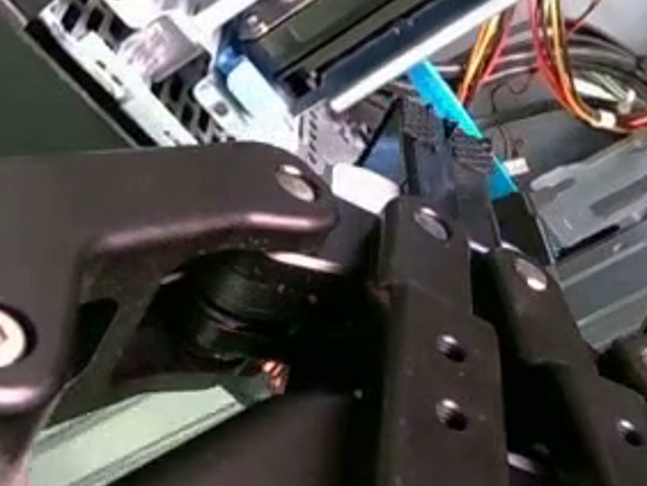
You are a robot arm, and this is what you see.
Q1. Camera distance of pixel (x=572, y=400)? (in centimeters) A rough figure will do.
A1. roughly 10 centimeters

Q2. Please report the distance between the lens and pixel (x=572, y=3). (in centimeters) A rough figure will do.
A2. roughly 36 centimeters

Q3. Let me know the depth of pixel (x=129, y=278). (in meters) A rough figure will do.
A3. roughly 0.09 meters

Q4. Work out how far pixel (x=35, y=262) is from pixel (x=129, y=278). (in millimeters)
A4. roughly 15 millimeters

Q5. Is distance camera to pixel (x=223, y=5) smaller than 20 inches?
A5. yes

